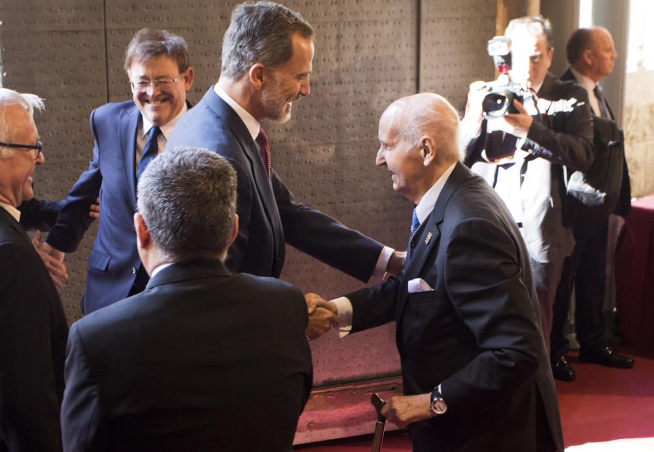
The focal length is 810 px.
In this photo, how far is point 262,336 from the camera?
1685 millimetres

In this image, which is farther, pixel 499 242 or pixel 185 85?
pixel 185 85

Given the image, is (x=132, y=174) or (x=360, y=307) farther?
(x=132, y=174)

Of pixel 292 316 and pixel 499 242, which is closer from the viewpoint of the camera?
pixel 292 316

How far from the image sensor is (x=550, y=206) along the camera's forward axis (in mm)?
4500

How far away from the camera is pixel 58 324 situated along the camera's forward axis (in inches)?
82.7

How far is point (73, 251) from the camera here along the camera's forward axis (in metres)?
3.71

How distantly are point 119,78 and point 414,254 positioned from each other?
202 centimetres

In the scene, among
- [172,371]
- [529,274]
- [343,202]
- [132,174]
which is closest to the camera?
[172,371]

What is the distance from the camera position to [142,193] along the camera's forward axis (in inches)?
67.3

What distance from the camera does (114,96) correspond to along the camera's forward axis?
12.5ft

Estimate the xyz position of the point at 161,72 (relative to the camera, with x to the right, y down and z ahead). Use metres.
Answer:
(-0.69, -0.64, 3.36)

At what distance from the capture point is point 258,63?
104 inches

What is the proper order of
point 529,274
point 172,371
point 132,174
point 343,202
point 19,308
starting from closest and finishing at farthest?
1. point 172,371
2. point 19,308
3. point 529,274
4. point 132,174
5. point 343,202

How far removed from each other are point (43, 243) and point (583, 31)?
3.30 m

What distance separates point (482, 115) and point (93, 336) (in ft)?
10.0

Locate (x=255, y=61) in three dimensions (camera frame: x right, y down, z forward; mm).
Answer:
(-236, -543, 2656)

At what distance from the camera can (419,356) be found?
2387 millimetres

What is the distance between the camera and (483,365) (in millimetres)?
2199

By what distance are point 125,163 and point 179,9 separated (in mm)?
973

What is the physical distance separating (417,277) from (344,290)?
210 cm

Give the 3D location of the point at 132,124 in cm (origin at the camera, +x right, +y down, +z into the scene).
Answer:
(-81, -43, 338)

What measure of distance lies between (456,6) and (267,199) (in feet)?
7.68
